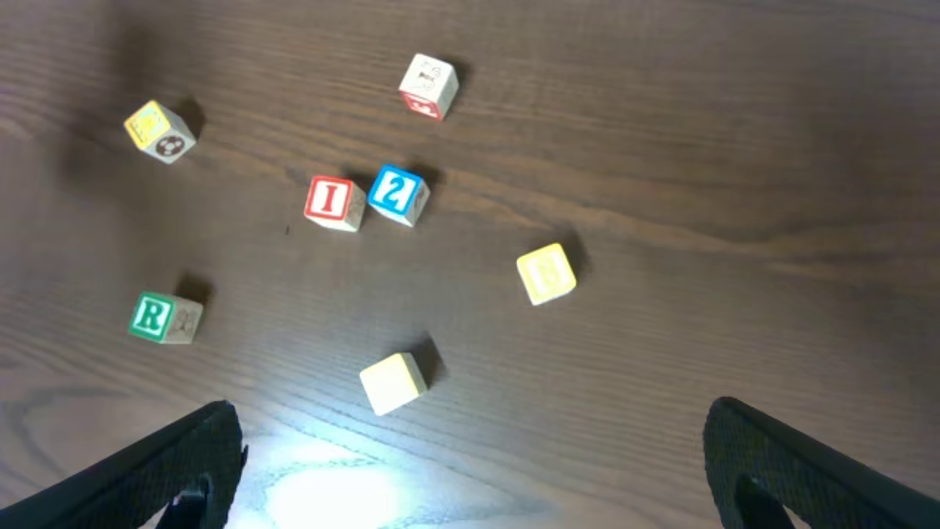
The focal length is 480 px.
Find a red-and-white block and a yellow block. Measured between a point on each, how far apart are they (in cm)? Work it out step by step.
Red-and-white block: at (334, 210), depth ~ 32.5 cm
Yellow block: at (149, 124), depth ~ 35.8 cm
Gap in the image plane ~ 16.5 cm
Depth gap = 35.8 - 32.5 = 3.3 cm
Straight-line distance = sqrt(gap in the image plane**2 + depth gap**2) = sqrt(16.5**2 + 3.3**2) = 16.8 cm
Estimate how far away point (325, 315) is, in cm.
34.5
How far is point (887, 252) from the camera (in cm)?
30.2
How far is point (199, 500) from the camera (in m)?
0.09
